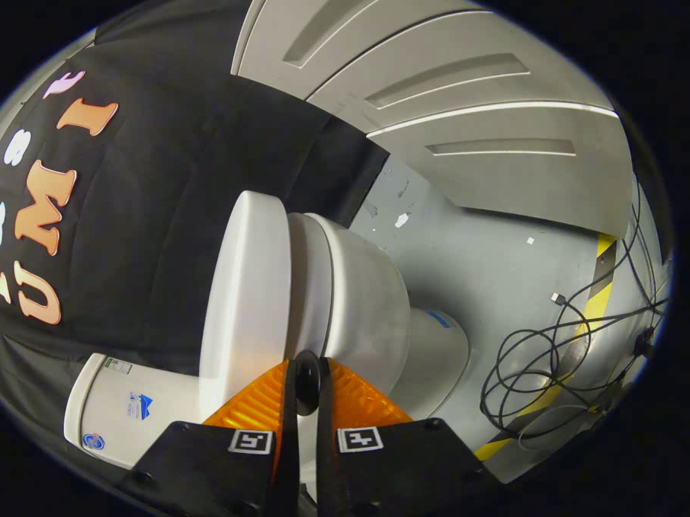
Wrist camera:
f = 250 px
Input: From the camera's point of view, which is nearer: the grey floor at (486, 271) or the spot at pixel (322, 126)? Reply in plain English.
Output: Between the grey floor at (486, 271) and the spot at pixel (322, 126), the lens is nearest to the grey floor at (486, 271).
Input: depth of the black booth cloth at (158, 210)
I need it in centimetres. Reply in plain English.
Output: Seen from the camera, the black booth cloth at (158, 210) lies at a depth of 65.3cm.
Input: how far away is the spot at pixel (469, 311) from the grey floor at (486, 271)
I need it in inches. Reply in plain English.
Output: Going straight from the grey floor at (486, 271) to the spot at pixel (469, 311) covers 4.1in.
